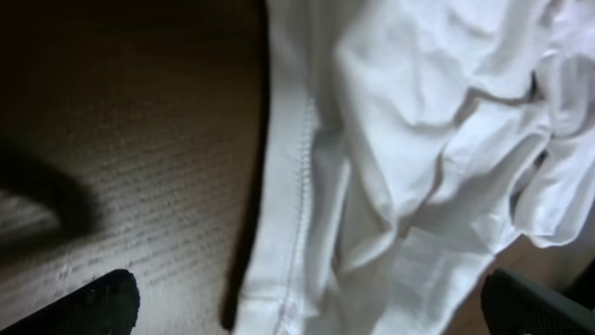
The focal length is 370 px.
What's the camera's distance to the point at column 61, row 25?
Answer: 91 mm
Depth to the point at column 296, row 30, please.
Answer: 129 mm
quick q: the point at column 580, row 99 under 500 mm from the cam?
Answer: Yes
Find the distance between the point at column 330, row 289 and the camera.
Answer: 148 mm
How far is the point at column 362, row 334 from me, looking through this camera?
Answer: 138 mm
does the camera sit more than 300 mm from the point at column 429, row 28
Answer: No
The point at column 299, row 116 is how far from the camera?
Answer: 136 mm
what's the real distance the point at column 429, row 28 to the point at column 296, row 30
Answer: 55 mm
